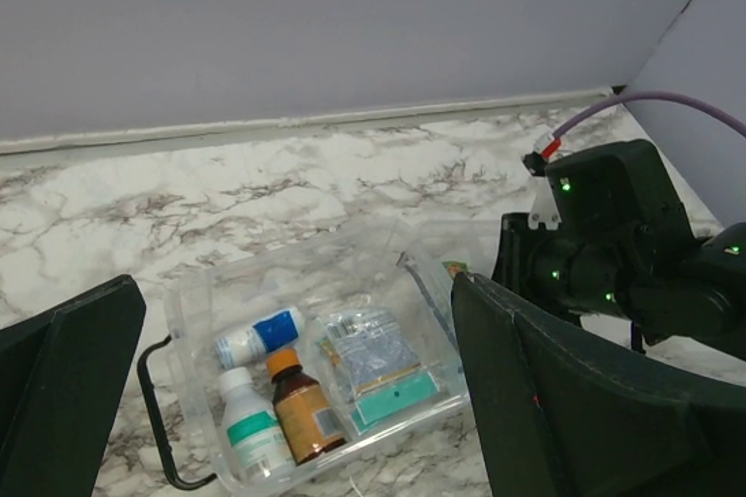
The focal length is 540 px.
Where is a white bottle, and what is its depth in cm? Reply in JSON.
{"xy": [252, 426], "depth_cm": 42.0}
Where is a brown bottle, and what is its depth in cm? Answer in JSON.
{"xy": [309, 422], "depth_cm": 42.9}
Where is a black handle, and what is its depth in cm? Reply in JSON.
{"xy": [157, 423], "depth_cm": 41.4}
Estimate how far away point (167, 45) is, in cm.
56.3
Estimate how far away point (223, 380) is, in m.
0.449
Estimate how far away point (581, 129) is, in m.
0.764
